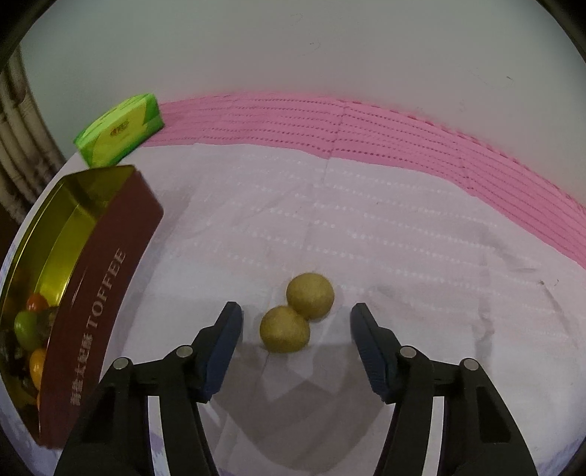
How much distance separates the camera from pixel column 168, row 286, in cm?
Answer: 13.7
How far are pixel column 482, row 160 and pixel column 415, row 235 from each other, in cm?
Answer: 19.1
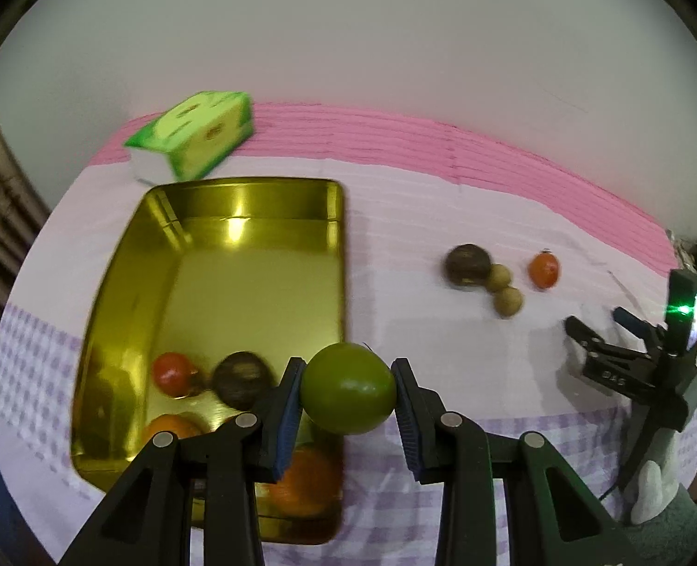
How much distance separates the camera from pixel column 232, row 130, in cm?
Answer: 27.9
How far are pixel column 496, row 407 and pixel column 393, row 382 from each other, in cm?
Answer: 13.5
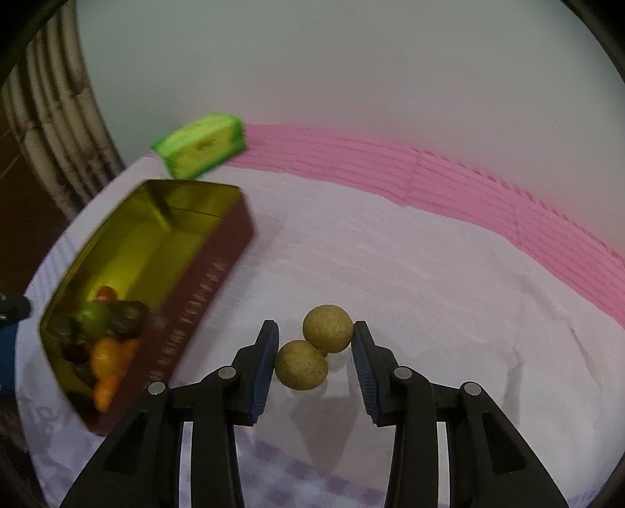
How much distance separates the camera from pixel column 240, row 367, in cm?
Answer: 8.1
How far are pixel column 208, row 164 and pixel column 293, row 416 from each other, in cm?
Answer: 33.8
